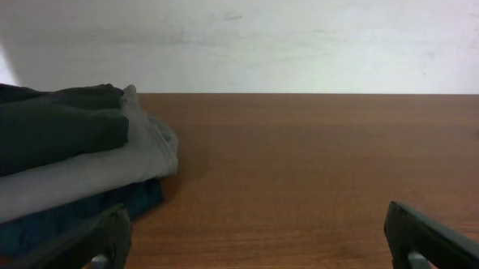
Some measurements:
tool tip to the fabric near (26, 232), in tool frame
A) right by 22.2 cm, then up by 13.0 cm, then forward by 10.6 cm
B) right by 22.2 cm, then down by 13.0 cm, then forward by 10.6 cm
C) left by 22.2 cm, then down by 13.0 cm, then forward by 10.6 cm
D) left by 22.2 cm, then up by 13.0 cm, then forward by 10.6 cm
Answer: C
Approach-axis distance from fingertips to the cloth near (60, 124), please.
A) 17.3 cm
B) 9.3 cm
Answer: A
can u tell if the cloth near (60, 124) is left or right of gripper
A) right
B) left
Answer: B
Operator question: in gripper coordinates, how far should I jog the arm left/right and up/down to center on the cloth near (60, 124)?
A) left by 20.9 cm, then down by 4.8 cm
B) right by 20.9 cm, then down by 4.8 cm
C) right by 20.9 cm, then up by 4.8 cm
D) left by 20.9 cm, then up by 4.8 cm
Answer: A
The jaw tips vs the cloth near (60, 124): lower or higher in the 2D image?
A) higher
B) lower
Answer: B
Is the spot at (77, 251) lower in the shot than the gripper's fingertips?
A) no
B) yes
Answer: B
